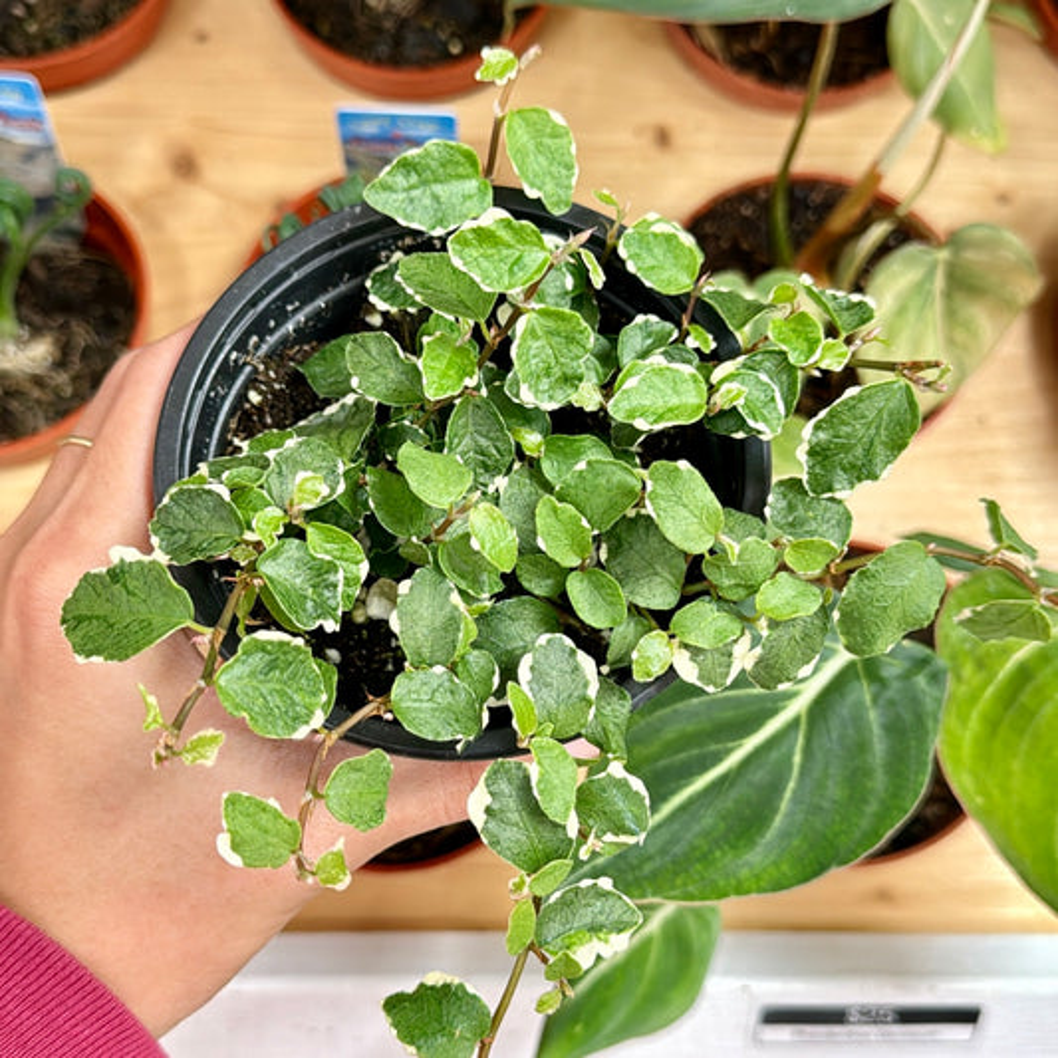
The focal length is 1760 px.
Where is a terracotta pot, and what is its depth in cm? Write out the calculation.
Location: (763, 88)
Endpoints: (673, 48), (880, 90)
Apparent size = √((880 − 673)² + (90 − 48)²) = 211 px
Physical size ≈ 8.5 cm
Distance from the camera = focal length × physical size ÷ apparent size = 1760 × 8.5 ÷ 211 = 70.9 cm
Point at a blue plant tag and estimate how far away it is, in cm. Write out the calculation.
Location: (388, 135)
Endpoints: (342, 145), (457, 120)
Apparent size = √((457 − 342)² + (145 − 120)²) = 118 px
Physical size ≈ 4.2 cm
Distance from the camera = focal length × physical size ÷ apparent size = 1760 × 4.2 ÷ 118 = 62.6 cm
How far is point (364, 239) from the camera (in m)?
0.499
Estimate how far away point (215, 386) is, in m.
0.492
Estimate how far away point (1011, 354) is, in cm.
69.1
